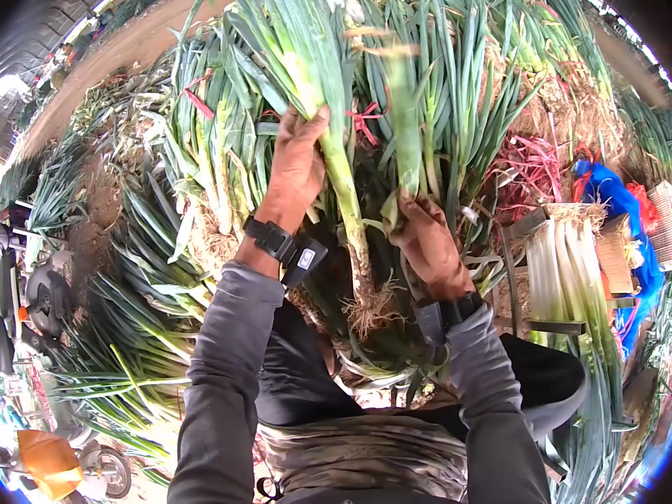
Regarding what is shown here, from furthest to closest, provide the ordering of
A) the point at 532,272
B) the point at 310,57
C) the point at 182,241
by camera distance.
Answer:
1. the point at 182,241
2. the point at 532,272
3. the point at 310,57

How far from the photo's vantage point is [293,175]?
30.5 cm

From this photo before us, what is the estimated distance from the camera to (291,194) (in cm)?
31.3

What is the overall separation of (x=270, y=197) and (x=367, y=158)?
602mm

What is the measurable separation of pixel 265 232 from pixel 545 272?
634mm

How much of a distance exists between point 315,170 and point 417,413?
54.6cm

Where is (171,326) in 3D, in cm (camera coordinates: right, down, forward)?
(-59.6, 26.6, 77.5)

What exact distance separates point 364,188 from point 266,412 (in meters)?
0.657

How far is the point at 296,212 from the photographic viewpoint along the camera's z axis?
0.327 metres

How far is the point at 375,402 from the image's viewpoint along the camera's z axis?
0.702 meters

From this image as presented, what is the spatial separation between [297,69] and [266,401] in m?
0.489

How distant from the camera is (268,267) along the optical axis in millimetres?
311

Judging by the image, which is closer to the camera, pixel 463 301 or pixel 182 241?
pixel 463 301

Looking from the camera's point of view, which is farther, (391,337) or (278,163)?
(391,337)

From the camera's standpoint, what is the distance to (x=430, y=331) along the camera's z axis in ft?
1.061

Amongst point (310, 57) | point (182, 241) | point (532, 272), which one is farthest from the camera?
point (182, 241)

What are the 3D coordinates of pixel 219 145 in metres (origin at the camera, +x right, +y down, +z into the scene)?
(-0.306, -0.284, 0.592)

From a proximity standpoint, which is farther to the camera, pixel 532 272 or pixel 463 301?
pixel 532 272

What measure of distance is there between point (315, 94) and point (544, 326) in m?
0.657

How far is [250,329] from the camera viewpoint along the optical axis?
0.291 m

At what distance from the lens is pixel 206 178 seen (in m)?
0.608

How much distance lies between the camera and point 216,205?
614 millimetres

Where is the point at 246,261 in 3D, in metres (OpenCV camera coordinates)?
(-0.108, 0.012, 0.301)
